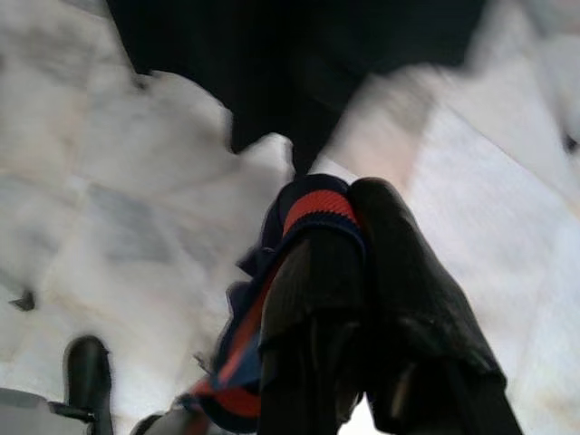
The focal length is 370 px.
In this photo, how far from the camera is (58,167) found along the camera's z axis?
650 millimetres

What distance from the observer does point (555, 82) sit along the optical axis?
0.797m

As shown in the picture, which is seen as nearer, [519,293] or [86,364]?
[86,364]

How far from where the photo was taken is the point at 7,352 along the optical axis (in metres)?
0.602

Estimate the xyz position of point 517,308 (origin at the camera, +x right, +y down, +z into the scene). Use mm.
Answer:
(437, 182, 707)

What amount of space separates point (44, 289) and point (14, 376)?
0.144 meters

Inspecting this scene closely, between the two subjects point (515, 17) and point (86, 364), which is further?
point (515, 17)

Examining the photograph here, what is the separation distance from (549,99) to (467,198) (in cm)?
30.7

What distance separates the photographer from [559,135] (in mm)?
770

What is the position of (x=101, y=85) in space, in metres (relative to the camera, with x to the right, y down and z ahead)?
(-0.356, -0.242, 0.685)

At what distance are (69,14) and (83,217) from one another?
0.426 metres

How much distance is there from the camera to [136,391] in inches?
24.13

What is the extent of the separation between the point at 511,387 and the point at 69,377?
77.8 centimetres

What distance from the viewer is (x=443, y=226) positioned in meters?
0.709

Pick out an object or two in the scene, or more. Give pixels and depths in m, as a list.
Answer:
- marble floor (109, 181): 0.652 m

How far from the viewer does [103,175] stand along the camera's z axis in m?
0.653

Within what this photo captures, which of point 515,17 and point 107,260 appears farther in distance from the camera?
point 515,17

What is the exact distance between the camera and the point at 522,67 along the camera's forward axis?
2.603 ft
